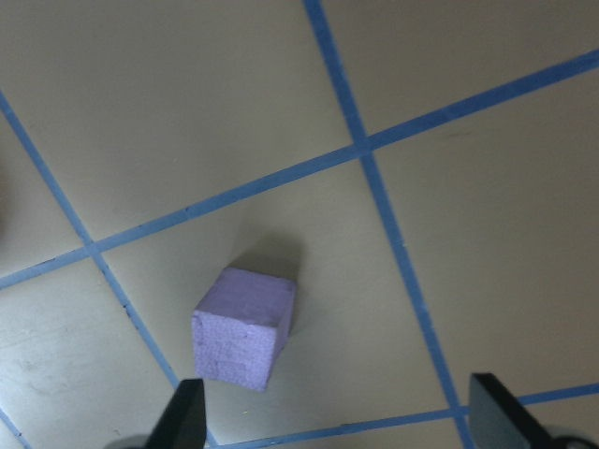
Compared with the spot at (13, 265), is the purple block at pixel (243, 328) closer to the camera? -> Yes.
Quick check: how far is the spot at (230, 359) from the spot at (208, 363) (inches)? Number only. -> 0.7
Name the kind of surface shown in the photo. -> Beige tiles with blue lines between them
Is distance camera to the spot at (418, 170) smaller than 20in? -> Yes.
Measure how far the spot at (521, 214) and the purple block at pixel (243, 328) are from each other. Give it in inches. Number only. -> 7.7
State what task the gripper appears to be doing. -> The gripper seems to be approaching a block to pick it up, or has just put it down.
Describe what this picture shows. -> A pinkish-purple block sits on a beige tiled surface with blue lines, with dark gripper fingers visible at the bottom edge of the view.
